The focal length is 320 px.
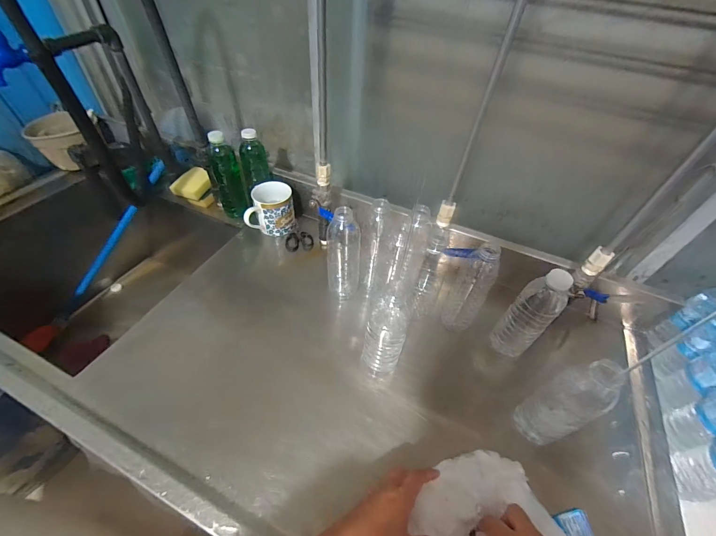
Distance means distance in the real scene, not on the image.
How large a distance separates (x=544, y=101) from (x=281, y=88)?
602 millimetres

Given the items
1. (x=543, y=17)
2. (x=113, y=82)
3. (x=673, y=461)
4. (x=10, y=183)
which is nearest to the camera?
(x=673, y=461)

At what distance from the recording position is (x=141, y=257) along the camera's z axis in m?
1.07

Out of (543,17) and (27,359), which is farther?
(543,17)

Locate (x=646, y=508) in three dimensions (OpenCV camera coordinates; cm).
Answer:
(40.0, 33.4, 43.7)

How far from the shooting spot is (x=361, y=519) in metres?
0.32

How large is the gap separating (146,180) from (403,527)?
951mm

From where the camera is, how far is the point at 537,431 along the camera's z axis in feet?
1.44

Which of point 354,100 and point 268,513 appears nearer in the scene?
point 268,513

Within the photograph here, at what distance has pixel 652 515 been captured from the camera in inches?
17.02

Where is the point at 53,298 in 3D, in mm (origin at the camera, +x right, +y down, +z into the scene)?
(-966, 96, 1001)

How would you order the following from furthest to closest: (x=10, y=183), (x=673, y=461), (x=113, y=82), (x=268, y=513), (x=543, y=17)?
(x=113, y=82) → (x=10, y=183) → (x=543, y=17) → (x=673, y=461) → (x=268, y=513)

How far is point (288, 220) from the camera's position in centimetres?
74.8

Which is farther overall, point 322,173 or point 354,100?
point 354,100

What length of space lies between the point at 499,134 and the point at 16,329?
1.40 meters

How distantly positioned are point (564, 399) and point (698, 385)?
287 millimetres

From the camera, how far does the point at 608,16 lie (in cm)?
59.7

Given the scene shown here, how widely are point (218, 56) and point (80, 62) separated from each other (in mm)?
408

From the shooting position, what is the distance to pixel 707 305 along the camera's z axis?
535 millimetres

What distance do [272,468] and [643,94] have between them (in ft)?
3.17

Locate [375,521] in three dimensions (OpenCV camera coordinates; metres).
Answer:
(0.018, 0.259, 0.321)

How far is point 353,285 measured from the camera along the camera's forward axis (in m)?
0.65

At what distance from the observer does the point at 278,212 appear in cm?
70.3
